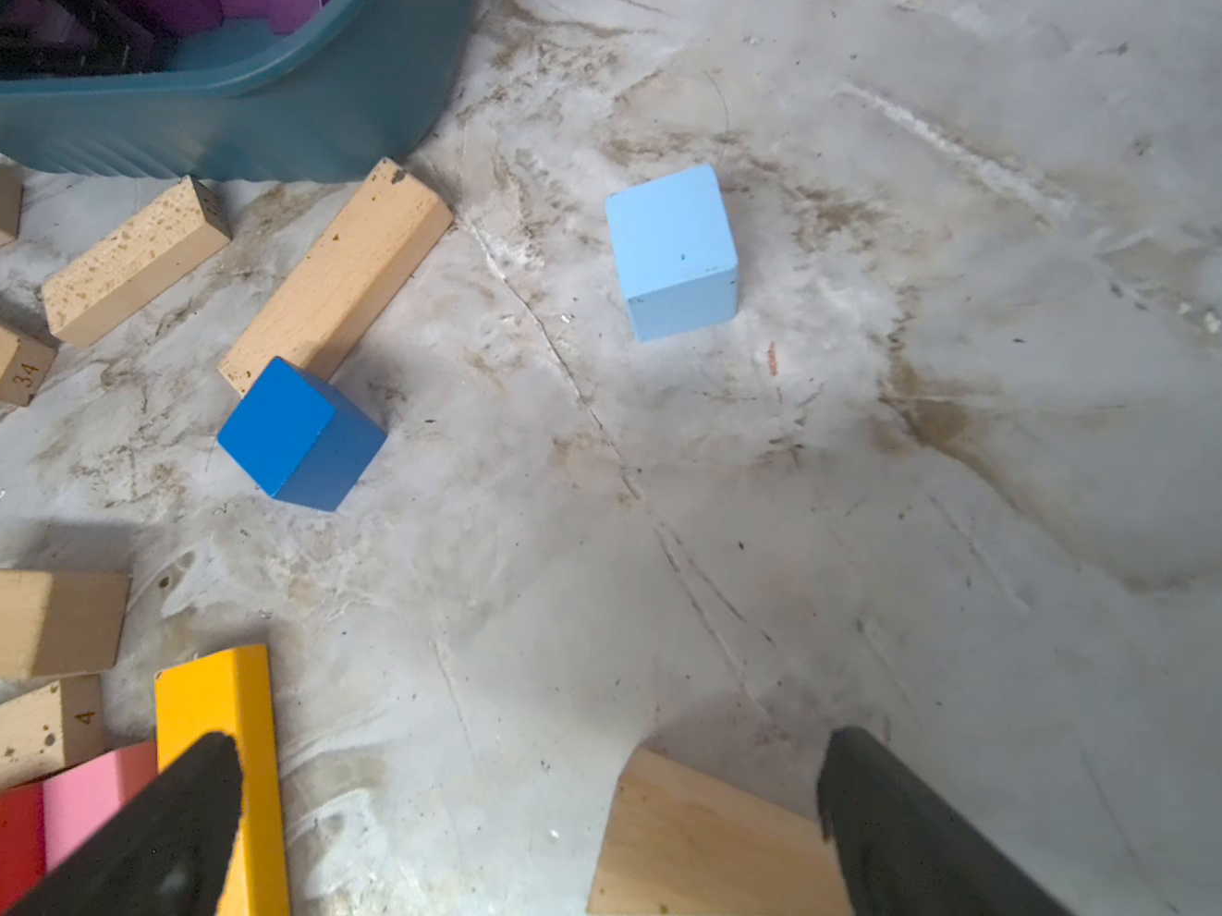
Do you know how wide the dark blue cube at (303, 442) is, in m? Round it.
The dark blue cube at (303, 442): about 0.04 m.
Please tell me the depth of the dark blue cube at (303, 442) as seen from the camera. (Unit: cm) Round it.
Close to 17 cm.
